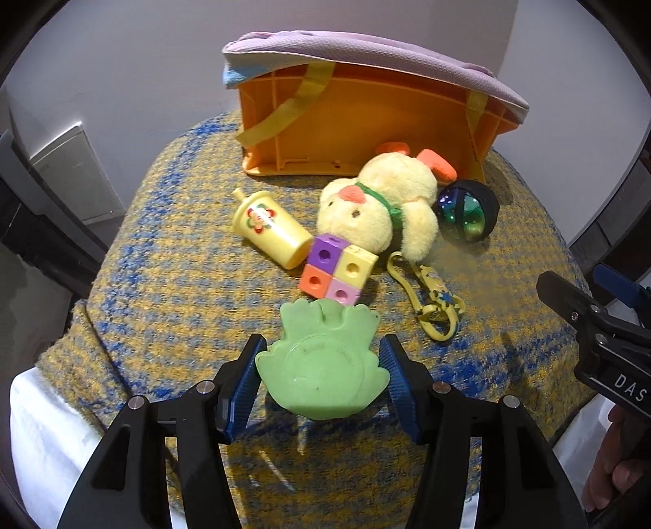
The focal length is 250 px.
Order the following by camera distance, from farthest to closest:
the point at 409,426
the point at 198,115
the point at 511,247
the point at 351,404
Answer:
the point at 198,115, the point at 511,247, the point at 351,404, the point at 409,426

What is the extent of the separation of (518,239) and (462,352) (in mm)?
167

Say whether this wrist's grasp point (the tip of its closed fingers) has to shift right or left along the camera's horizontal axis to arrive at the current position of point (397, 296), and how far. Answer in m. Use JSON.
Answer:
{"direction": "right", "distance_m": 0.054}

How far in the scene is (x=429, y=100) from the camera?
0.170 m

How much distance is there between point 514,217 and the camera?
0.242 meters

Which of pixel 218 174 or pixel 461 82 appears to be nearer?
pixel 461 82

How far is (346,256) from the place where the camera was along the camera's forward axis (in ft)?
0.492

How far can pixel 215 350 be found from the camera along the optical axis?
0.145m

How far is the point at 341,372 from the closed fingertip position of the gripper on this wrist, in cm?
4.0

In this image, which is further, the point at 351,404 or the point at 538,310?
the point at 538,310

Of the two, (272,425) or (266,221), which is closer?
(272,425)

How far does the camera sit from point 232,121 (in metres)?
0.318

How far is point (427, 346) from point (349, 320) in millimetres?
89

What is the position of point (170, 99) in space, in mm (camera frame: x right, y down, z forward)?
(-288, -323, 317)

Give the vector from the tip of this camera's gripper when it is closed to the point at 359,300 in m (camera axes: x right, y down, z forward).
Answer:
(0.025, -0.015, 0.043)

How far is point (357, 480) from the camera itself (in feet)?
0.344

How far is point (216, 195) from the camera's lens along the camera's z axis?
222 millimetres

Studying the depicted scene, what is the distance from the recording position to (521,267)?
0.196 metres

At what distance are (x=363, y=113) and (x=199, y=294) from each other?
0.204 m

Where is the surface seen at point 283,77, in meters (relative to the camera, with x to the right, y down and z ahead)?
(-0.031, -0.148, 0.146)

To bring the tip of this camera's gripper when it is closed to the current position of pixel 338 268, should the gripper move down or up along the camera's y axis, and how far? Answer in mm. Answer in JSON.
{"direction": "up", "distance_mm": 37}

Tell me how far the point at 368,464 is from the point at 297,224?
16.2 centimetres

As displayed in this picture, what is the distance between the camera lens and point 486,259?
196mm

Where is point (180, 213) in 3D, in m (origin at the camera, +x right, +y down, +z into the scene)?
(-0.137, -0.055, 0.206)

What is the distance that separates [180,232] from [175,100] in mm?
346

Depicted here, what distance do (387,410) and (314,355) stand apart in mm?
76

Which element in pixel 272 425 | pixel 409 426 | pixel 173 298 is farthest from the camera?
pixel 173 298
